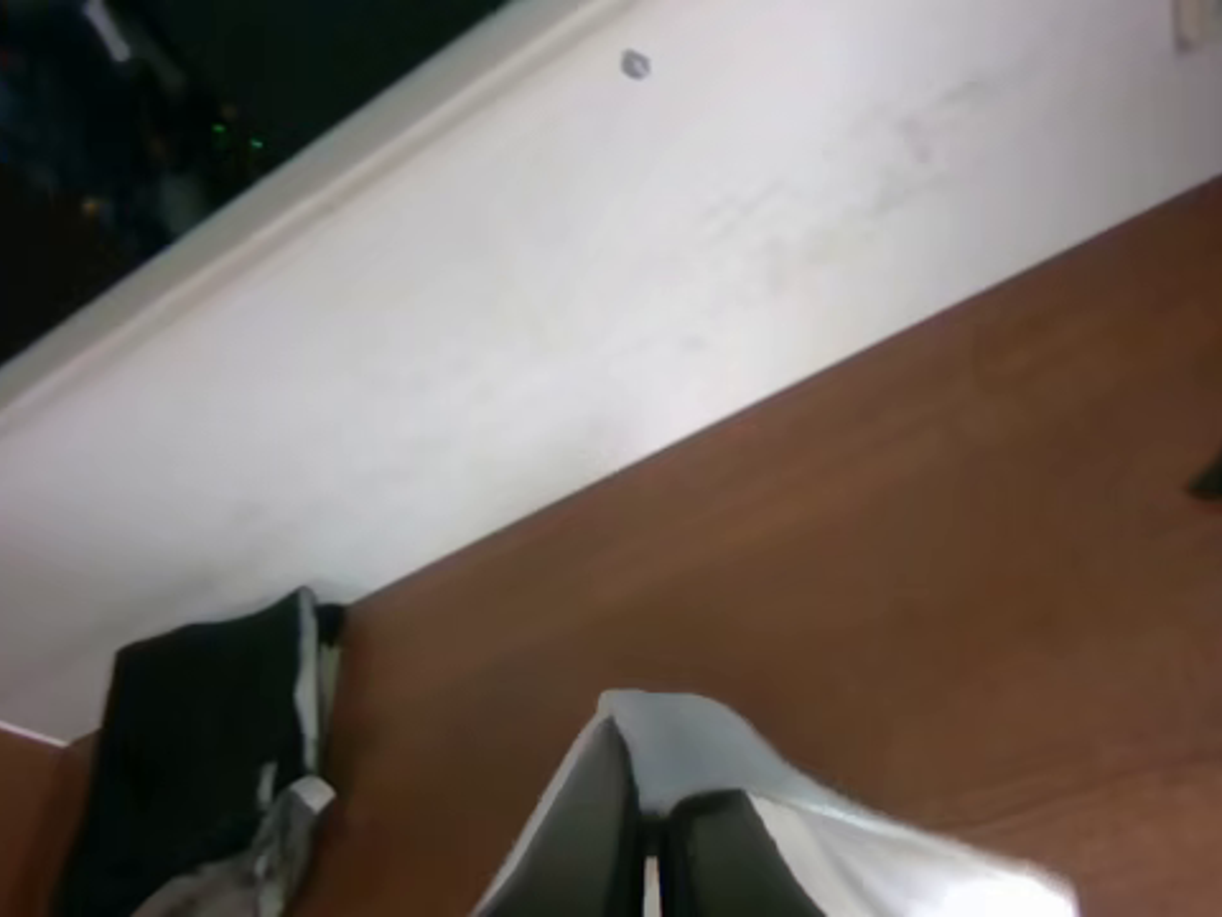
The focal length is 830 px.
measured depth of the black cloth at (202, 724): 81.1 cm
